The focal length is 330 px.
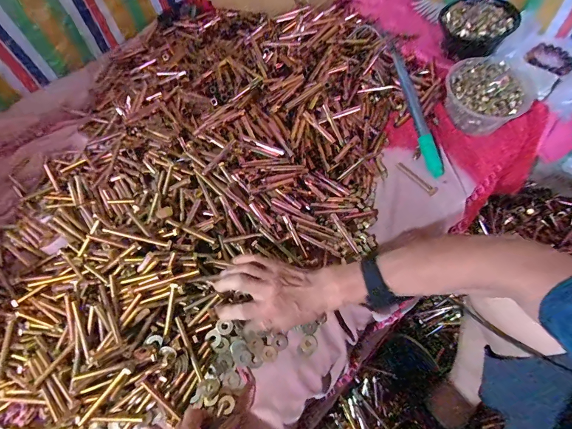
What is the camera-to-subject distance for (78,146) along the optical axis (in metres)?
0.781

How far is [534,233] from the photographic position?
989 millimetres

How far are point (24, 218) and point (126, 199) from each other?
22.0 cm

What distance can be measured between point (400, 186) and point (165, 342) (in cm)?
50.3

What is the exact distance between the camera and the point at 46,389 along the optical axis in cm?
44.6

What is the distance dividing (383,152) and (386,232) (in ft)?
0.598

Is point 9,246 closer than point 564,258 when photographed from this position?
No

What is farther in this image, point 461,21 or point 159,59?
point 159,59

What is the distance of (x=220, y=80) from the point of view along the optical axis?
0.740 metres

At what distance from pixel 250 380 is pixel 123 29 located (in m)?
1.056

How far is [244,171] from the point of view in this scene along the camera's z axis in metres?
0.585

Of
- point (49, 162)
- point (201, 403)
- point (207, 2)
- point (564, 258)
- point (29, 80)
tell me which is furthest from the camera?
point (207, 2)

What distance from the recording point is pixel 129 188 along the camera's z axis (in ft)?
2.153

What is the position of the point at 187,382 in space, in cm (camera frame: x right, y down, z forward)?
(-13.9, 23.9, 45.3)

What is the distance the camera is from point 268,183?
581mm

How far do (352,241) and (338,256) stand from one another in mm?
38

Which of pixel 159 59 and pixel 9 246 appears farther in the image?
pixel 159 59

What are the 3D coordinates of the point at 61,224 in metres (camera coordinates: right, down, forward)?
(-0.434, 0.021, 0.633)

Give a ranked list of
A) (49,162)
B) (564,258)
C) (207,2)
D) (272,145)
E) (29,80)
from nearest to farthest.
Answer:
(564,258) < (272,145) < (49,162) < (29,80) < (207,2)

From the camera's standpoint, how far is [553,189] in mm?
1092

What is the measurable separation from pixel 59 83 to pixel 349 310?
3.201 ft

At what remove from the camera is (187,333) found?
47.9 centimetres

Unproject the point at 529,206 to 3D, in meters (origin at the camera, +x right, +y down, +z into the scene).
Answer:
(0.737, -0.022, 0.990)
